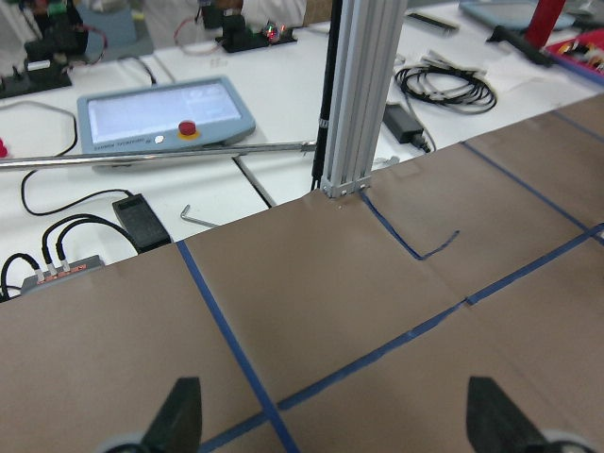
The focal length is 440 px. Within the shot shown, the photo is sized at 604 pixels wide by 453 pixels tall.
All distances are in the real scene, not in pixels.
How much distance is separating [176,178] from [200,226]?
120 millimetres

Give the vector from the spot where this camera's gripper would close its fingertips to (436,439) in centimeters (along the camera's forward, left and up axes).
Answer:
(22.9, -10.5, -13.1)

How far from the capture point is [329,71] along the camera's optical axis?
19.24 inches

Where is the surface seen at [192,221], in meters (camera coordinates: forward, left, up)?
(0.648, 0.165, 0.011)

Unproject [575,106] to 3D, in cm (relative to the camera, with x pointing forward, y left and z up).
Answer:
(83.4, -51.8, 23.4)

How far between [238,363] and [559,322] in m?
0.353

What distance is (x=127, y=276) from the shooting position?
0.488 meters

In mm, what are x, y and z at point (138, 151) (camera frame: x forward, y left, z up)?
(693, 263, 122)

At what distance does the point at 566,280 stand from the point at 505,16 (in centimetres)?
106.5

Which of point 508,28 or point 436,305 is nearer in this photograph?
point 436,305

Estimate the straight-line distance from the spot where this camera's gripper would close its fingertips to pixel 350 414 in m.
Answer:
0.266

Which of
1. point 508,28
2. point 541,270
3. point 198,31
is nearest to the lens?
point 541,270

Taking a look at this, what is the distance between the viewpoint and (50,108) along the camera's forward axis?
0.829 m

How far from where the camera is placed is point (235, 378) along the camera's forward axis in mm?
415

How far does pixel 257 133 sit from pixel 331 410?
0.561 metres

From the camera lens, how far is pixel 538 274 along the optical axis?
0.532 m

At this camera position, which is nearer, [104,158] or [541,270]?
[541,270]

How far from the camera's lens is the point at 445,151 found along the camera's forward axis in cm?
69.8

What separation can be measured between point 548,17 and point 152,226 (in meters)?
1.177

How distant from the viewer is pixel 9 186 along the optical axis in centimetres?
67.1

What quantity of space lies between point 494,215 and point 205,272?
1.285ft

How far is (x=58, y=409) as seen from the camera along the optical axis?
385 mm

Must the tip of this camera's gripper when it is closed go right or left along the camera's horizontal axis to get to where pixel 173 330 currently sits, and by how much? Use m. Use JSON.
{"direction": "left", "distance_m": 0.146}

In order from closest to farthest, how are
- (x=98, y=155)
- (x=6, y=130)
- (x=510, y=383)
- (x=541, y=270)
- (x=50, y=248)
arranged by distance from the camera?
(x=510, y=383), (x=541, y=270), (x=50, y=248), (x=98, y=155), (x=6, y=130)

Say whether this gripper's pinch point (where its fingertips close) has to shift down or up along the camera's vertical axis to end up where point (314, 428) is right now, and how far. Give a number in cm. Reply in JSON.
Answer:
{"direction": "down", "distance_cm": 12.1}

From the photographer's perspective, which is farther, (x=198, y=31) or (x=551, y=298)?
(x=198, y=31)

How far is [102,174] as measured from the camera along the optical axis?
0.707 m
